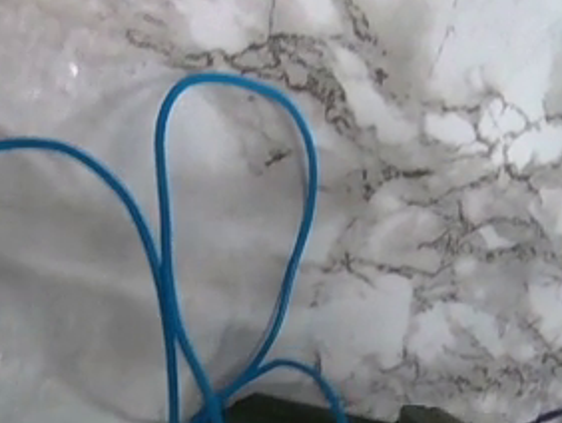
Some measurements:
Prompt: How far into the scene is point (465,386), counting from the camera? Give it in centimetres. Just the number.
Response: 27.2

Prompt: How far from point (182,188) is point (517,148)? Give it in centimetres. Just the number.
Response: 12.4

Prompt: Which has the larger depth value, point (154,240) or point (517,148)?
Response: point (517,148)

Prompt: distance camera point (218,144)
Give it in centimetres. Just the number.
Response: 17.2

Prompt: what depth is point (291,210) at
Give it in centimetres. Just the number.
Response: 19.2

